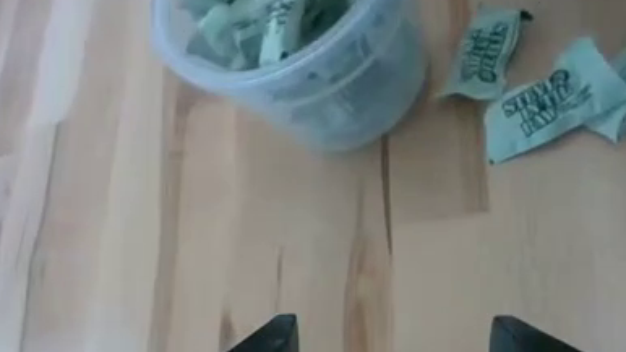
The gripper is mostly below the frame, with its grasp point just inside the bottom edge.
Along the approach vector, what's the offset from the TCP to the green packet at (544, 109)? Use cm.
Around 12 centimeters
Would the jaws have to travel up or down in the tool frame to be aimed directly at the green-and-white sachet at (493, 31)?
Up
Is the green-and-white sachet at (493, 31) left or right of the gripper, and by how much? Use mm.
55 millimeters right
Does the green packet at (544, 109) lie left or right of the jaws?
Right
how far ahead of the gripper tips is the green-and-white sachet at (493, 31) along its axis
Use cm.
Around 16 centimeters
